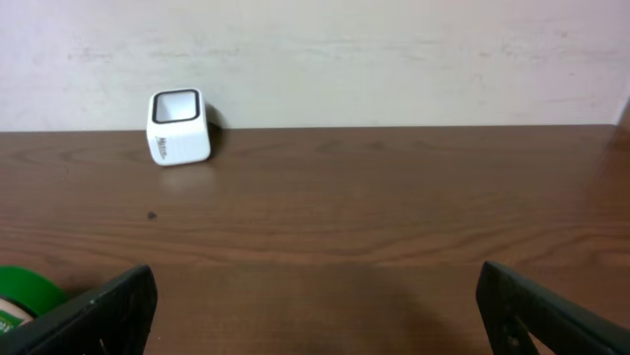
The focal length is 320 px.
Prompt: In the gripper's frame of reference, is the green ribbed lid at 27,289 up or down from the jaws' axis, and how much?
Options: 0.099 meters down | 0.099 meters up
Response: 0.099 meters down

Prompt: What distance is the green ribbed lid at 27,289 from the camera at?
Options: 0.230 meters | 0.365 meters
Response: 0.230 meters

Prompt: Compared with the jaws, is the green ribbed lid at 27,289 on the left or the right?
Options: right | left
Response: left

